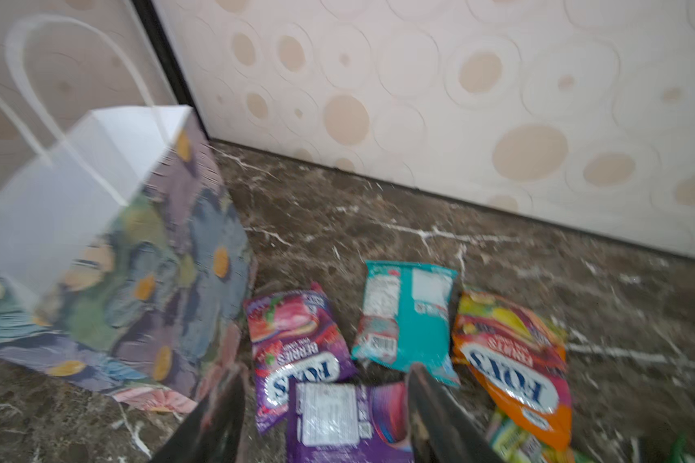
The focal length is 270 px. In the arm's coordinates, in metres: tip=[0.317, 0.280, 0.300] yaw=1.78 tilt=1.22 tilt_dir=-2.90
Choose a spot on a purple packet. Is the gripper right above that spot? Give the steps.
Purple packet: at (348, 429)
Going straight down, the gripper lands at: (345, 458)
Offset right in the picture ≈ 0.005 m
Offset up in the picture ≈ 0.022 m
Picture right, in the arm's axes = (cos(yaw), sin(yaw)) = (cos(1.78), sin(1.78)) = (-0.208, 0.978)
Picture up, in the arm's axes = (-sin(yaw), cos(yaw)) = (-0.978, -0.208)
Move = offset right × picture right + offset up × picture up = 0.005 × (-0.208, 0.978) + 0.022 × (-0.978, -0.208) = (-0.023, 0.000) m
Target = tip + move = (0.317, 0.280) + (-0.023, 0.000) = (0.294, 0.280) m
Length of the move = √((-0.023)² + 0.000²) = 0.023 m
Lined up (within 0.02 m)? 0.023 ≥ 0.02, so no
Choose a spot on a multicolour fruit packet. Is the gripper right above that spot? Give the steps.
Multicolour fruit packet: at (299, 346)
Going straight down, the gripper lands at: (345, 458)
Offset right in the picture ≈ -0.052 m
Offset up in the picture ≈ 0.106 m
Picture right, in the arm's axes = (cos(yaw), sin(yaw)) = (cos(1.78), sin(1.78)) = (-0.208, 0.978)
Picture up, in the arm's axes = (-sin(yaw), cos(yaw)) = (-0.978, -0.208)
Move = offset right × picture right + offset up × picture up = -0.052 × (-0.208, 0.978) + 0.106 × (-0.978, -0.208) = (-0.093, -0.073) m
Target = tip + move = (0.317, 0.280) + (-0.093, -0.073) = (0.224, 0.207) m
Length of the move = √((-0.093)² + (-0.073)²) = 0.118 m
Lined up (within 0.02 m)? 0.118 ≥ 0.02, so no
